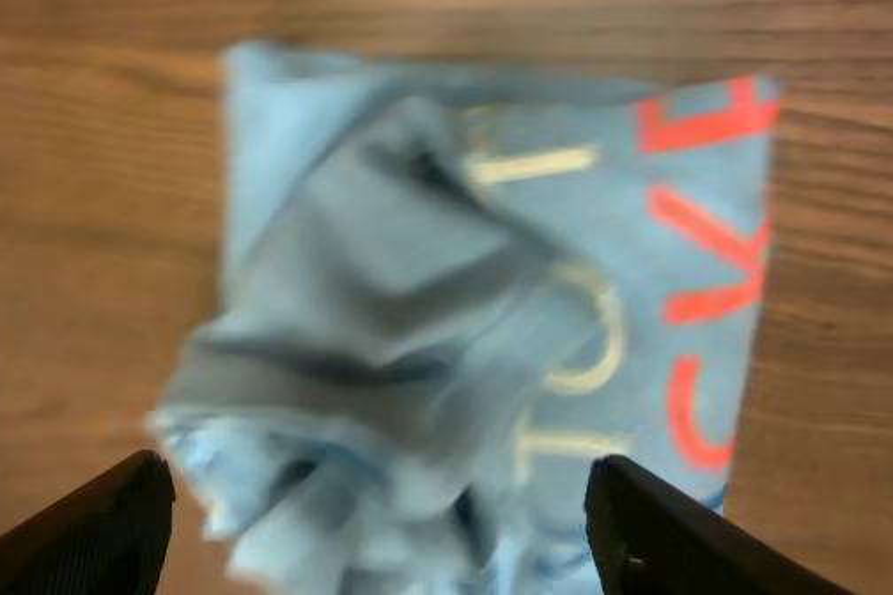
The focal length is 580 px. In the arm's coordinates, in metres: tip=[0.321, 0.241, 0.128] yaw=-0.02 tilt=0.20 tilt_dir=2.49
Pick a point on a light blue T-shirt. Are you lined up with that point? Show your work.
Light blue T-shirt: pixel (489, 261)
Spot straight below the gripper: (425, 299)
Error right in the picture ≈ 0.019 m
Error up in the picture ≈ 0.011 m
Picture right, in the arm's axes = (cos(yaw), sin(yaw)) = (cos(-0.02), sin(-0.02)) = (1.000, -0.020)
Picture up, in the arm's axes = (-sin(yaw), cos(yaw)) = (0.020, 1.000)
Move = error right × picture right + error up × picture up = 0.019 × (1.000, -0.020) + 0.011 × (0.020, 1.000) = (0.019, 0.011) m
Target = tip + move = (0.321, 0.241) + (0.019, 0.011) = (0.340, 0.252) m
Length of the move = √(0.019² + 0.011²) = 0.022 m
Lined up (within 0.02 m)? 0.022 ≥ 0.02, so no
